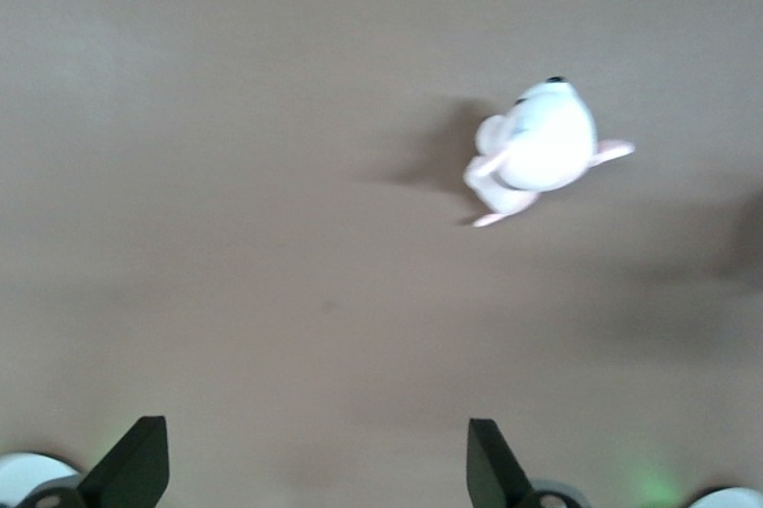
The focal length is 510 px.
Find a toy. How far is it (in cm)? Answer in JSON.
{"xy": [539, 146], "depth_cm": 49.4}
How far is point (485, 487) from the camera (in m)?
0.129
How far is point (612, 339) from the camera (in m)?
0.718
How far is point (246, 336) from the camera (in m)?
0.682
